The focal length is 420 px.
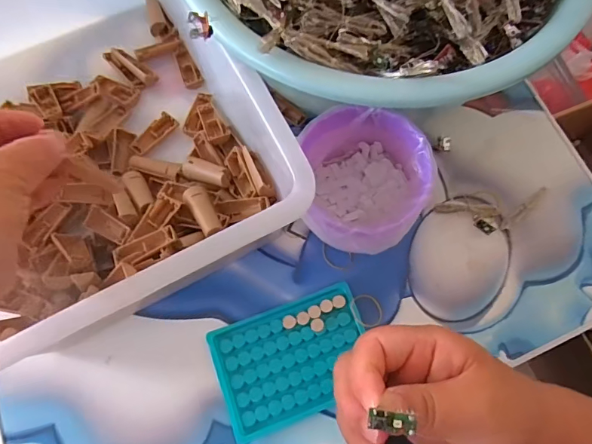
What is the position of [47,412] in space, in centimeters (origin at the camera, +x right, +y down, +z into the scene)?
(-20.5, 15.9, 36.4)

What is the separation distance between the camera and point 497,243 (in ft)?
1.29

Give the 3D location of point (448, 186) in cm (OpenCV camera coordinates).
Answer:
(15.5, -3.6, 41.7)

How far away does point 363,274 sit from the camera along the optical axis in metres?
0.39

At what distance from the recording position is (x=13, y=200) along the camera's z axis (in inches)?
9.31

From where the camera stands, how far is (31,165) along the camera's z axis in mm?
249

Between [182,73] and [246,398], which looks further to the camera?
[182,73]

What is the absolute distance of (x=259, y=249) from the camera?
0.41 m

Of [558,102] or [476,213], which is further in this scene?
[558,102]

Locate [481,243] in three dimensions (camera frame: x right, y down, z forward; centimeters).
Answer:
(18.0, 2.1, 39.4)

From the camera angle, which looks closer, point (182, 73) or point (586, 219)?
point (586, 219)

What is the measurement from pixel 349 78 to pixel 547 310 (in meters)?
0.27

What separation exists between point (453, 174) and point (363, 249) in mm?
161

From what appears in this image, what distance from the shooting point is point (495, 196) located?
41.0cm

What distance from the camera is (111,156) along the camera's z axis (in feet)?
1.39

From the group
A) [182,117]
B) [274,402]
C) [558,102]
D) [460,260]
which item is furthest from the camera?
[558,102]

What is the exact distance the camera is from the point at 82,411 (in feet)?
1.19

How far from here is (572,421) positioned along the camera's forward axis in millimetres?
222

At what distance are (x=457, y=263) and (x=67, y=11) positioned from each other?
513 mm

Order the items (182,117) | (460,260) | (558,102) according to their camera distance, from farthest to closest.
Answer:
1. (558,102)
2. (182,117)
3. (460,260)

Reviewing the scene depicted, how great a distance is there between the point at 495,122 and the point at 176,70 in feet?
1.14

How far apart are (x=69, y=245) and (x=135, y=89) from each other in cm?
17.8

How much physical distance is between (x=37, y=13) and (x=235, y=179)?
0.32 m
